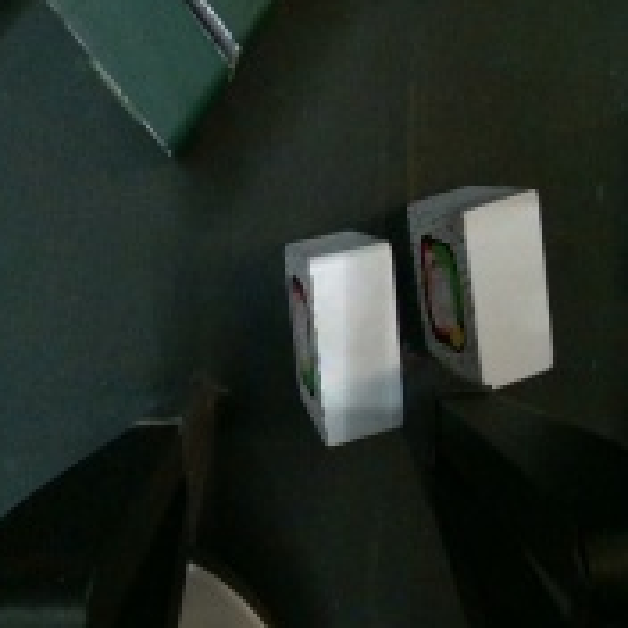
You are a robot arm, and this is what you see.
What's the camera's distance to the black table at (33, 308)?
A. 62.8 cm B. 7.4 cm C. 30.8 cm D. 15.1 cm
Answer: D
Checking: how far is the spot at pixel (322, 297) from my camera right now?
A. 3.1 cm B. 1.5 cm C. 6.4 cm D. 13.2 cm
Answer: D
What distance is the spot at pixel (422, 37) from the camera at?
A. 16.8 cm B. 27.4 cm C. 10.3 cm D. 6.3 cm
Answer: A
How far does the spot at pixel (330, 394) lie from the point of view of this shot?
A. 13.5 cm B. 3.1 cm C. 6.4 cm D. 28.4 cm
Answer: A
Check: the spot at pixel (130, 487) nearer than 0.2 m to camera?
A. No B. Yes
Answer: B
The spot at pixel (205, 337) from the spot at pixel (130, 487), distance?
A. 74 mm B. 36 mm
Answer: A
